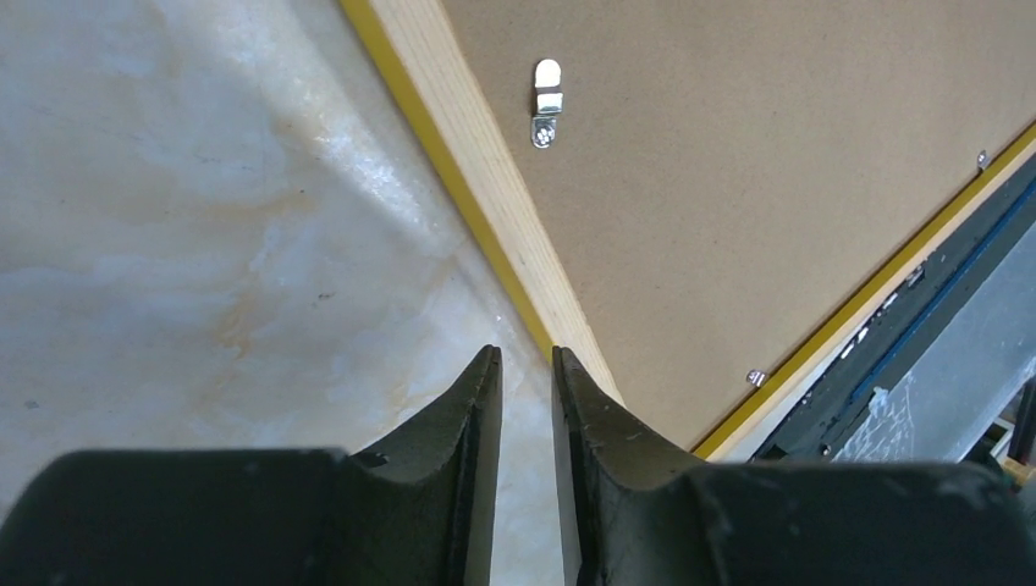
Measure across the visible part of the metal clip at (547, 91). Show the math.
Actual span ~ 2.4 cm
Endpoints: (545, 148), (549, 59)
Apparent span = sqrt((549 - 545)**2 + (148 - 59)**2) = 89 px
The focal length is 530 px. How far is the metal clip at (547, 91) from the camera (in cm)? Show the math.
Depth = focal length * actual span / apparent span = 530 * 2.4 / 89 = 14.3 cm
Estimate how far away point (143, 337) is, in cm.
12.7
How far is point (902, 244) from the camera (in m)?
0.322
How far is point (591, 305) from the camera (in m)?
0.195
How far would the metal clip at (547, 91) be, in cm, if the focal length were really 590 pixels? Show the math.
Depth = focal length * actual span / apparent span = 590 * 2.4 / 89 = 15.9 cm
